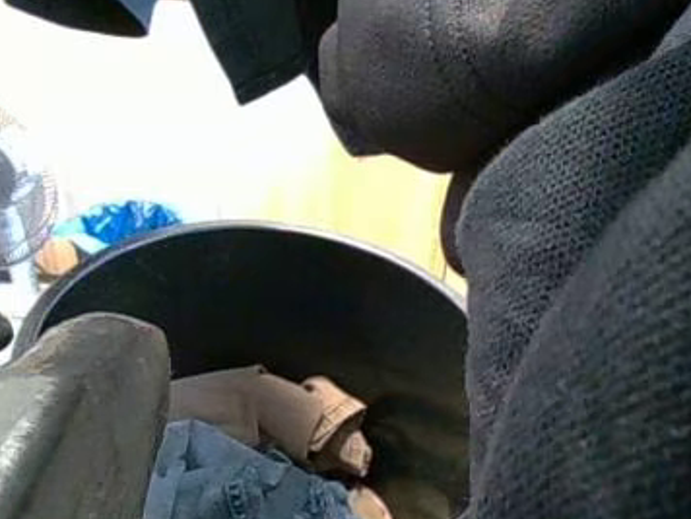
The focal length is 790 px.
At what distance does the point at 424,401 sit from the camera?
1.872 feet

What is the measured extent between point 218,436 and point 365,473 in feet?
0.451

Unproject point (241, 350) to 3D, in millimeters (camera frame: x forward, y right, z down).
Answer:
(606, -79, 70)

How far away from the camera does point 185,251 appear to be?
0.542 m

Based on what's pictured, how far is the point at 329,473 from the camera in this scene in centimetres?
58.8

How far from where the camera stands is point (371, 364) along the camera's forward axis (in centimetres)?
60.1

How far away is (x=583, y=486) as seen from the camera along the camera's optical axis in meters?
0.060

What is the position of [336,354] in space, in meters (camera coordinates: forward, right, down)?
(0.614, -0.006, 0.075)

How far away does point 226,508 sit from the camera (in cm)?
47.9

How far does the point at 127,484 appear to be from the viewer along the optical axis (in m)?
0.082

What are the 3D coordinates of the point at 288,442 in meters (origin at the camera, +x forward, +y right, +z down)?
(0.571, -0.041, 0.134)

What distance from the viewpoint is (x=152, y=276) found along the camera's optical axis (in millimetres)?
527

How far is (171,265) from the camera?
0.538m
